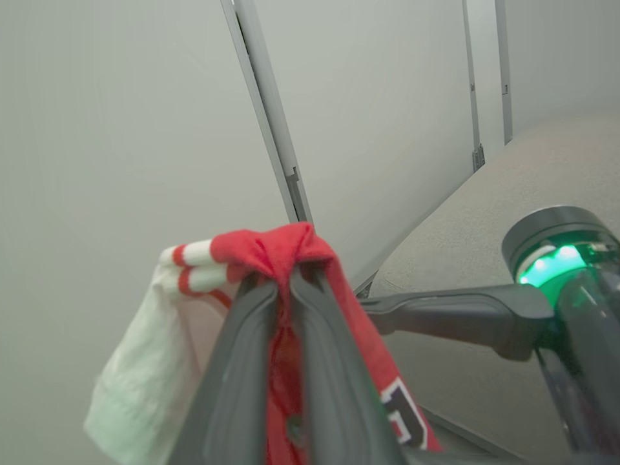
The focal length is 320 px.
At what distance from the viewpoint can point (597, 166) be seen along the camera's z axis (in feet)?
2.03

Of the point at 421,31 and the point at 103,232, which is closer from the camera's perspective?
the point at 103,232

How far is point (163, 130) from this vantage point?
0.51 m

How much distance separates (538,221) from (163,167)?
1.734 feet

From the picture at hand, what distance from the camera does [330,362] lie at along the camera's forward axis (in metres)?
0.06

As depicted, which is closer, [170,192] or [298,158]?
[170,192]

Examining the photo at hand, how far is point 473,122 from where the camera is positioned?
1.44m

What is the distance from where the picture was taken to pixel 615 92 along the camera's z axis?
3.429 feet

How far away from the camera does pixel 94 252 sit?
462 mm

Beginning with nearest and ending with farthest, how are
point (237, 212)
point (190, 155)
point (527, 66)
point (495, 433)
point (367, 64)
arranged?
point (495, 433) → point (190, 155) → point (237, 212) → point (367, 64) → point (527, 66)

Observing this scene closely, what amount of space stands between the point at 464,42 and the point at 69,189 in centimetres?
149.0

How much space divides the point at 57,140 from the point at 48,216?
0.356 ft

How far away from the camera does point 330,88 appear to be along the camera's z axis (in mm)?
781

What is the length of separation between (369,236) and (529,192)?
0.45 meters

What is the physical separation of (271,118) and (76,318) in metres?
0.52

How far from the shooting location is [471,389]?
455 millimetres

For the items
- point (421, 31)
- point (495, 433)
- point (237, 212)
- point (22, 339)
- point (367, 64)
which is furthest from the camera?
point (421, 31)

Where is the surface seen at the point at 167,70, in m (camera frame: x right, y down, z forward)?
(-0.239, -0.274, 0.504)

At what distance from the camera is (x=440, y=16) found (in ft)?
3.68

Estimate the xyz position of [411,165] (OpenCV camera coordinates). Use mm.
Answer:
(352, -233, 1105)

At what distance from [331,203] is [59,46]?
24.76 inches

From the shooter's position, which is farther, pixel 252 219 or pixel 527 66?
pixel 527 66

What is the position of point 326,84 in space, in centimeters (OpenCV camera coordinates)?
(4.1, -36.6, 76.9)
